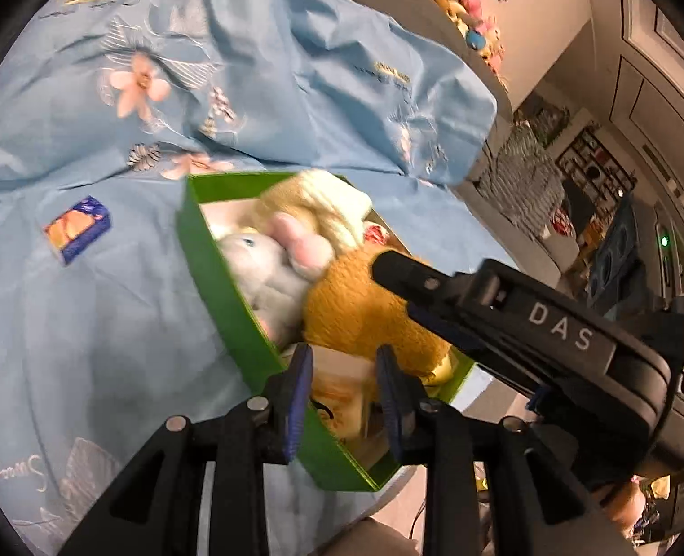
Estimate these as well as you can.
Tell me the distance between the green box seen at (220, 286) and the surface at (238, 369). about 6.9cm
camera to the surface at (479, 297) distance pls about 7.3cm
